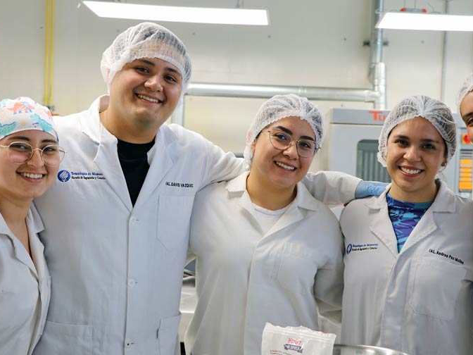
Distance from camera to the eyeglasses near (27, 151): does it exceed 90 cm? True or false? True
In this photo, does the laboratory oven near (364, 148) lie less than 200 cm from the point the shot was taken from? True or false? False
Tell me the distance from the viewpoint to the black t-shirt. 166 cm
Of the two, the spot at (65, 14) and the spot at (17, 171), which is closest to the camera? The spot at (17, 171)
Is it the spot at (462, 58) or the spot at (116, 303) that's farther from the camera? The spot at (462, 58)
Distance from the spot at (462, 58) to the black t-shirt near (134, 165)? 211 cm
